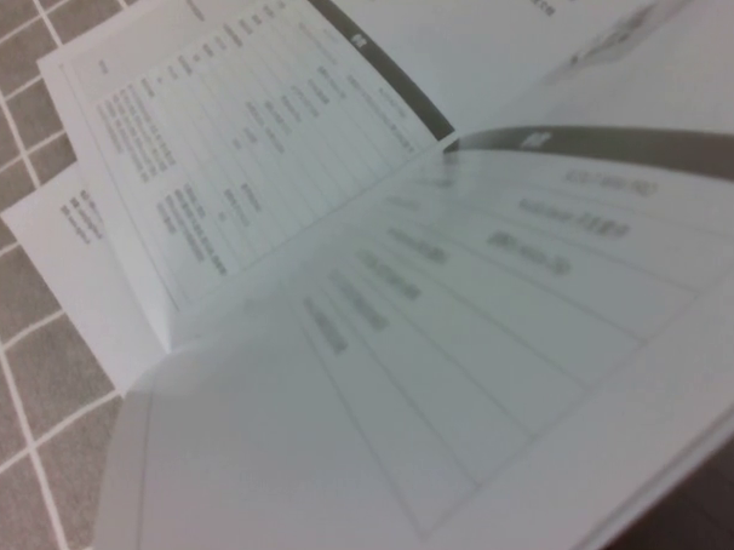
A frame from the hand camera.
I'd like the distance from the camera to pixel <92, 50>.
Answer:
36.9 centimetres
What distance separates pixel <551, 6> from the camera?
Answer:
27.4 centimetres
How far into the scene is pixel <384, 36>, counting from the camera?
Answer:
29.5 centimetres
the depth at pixel <258, 185>?
Answer:
27.4 centimetres
Compute the depth of pixel <521, 72> in camera coordinates.
Answer:
26.3 centimetres
need distance pixel <551, 6> to pixel <33, 377>
Answer:
23.5 centimetres
How far is pixel <33, 377> from where the picture was taken?
Answer:
27.5 centimetres
